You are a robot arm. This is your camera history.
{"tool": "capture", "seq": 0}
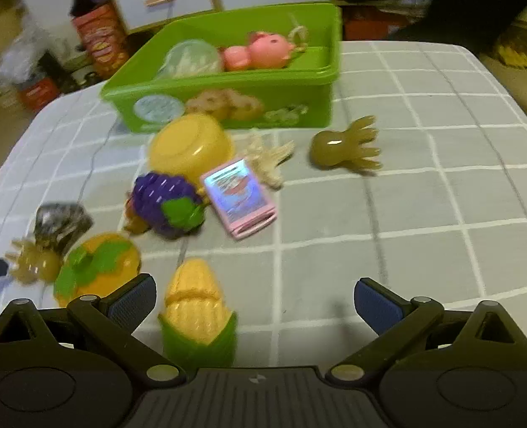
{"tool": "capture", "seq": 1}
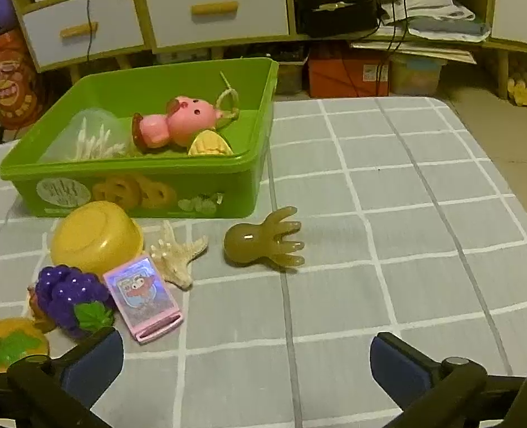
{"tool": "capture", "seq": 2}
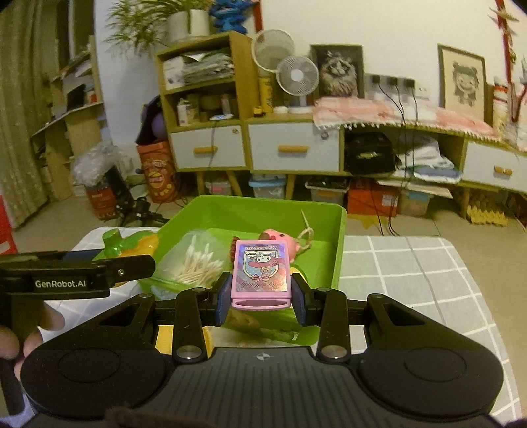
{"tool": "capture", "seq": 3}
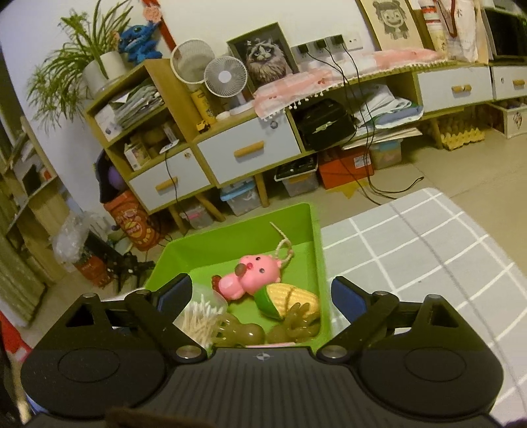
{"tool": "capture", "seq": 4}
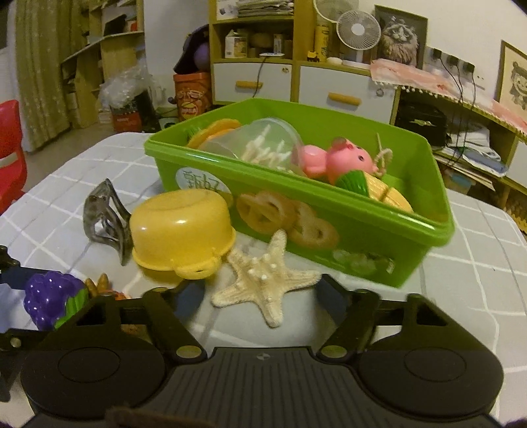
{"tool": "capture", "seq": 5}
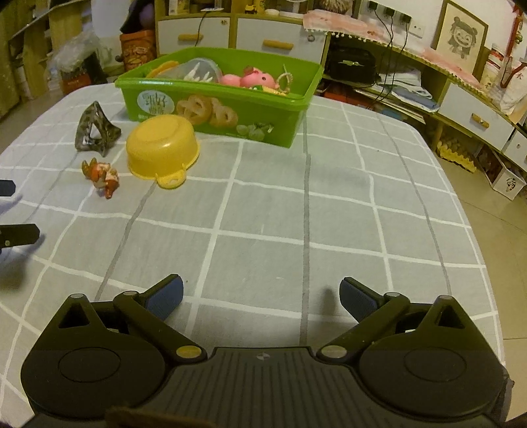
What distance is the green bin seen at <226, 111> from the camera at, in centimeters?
24.3 cm
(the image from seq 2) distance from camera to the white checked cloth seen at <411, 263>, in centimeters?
31.6 cm
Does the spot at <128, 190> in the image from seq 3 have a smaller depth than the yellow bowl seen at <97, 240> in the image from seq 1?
no
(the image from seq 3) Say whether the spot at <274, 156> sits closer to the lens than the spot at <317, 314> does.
no
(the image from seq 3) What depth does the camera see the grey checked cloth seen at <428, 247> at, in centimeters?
25.6 cm
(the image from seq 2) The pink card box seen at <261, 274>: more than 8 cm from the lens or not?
yes
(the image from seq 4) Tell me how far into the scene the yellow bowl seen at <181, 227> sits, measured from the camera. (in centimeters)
13.3 cm
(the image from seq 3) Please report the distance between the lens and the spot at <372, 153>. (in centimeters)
91.2 cm
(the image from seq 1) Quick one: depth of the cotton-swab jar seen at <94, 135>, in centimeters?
36.8 cm
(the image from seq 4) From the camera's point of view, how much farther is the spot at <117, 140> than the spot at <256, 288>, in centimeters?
24.8 cm
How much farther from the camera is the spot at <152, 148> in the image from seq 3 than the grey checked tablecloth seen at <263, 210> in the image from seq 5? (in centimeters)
83.0 cm
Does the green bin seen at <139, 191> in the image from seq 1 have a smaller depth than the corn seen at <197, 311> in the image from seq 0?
no
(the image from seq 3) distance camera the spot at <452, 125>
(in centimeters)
89.0 cm
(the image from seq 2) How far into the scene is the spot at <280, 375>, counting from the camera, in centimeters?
4.8 cm
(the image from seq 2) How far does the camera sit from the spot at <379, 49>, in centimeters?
82.2 cm
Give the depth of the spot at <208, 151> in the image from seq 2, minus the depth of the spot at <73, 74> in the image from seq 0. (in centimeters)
-26.0 cm
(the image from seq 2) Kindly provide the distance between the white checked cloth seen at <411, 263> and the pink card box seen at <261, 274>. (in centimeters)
28.5 cm
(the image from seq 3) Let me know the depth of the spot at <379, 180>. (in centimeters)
90.9 cm
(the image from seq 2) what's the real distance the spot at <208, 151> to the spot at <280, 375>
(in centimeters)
108.0 cm
